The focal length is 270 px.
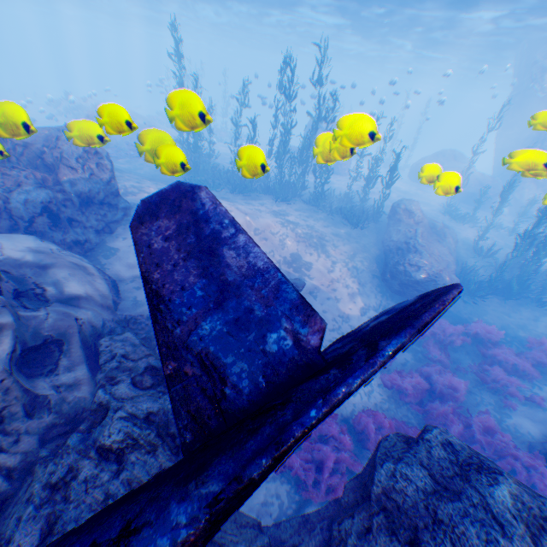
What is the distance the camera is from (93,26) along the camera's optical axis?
62.2 metres

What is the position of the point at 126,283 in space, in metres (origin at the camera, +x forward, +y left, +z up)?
(8.53, 4.57, -0.31)

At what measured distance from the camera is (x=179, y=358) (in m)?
2.49

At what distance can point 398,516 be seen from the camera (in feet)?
10.6

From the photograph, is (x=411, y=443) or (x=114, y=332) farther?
(x=114, y=332)

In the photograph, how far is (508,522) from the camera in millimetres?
2793

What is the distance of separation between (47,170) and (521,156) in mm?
12597

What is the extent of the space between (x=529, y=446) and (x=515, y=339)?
17.7ft

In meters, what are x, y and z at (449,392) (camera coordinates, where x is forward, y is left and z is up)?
(9.40, -6.04, -4.10)

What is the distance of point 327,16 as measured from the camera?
85.7 ft

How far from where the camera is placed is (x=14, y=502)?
10.8ft

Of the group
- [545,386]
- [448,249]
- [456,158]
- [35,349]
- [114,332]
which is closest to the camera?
[35,349]

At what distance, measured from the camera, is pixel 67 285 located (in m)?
6.04

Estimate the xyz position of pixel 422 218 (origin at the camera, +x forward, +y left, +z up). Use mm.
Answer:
(15297, -8342, 3083)

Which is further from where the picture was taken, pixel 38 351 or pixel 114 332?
pixel 114 332

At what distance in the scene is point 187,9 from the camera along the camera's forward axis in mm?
32875

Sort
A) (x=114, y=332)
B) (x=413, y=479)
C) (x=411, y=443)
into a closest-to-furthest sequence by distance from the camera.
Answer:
(x=413, y=479) → (x=411, y=443) → (x=114, y=332)

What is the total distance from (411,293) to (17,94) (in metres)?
58.7

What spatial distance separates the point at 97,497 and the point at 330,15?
35840 mm

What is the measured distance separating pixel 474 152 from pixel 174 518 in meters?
24.2

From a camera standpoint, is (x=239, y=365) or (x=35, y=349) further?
(x=35, y=349)

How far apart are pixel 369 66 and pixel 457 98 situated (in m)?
40.3

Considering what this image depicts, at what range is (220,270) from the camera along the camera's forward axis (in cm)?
273
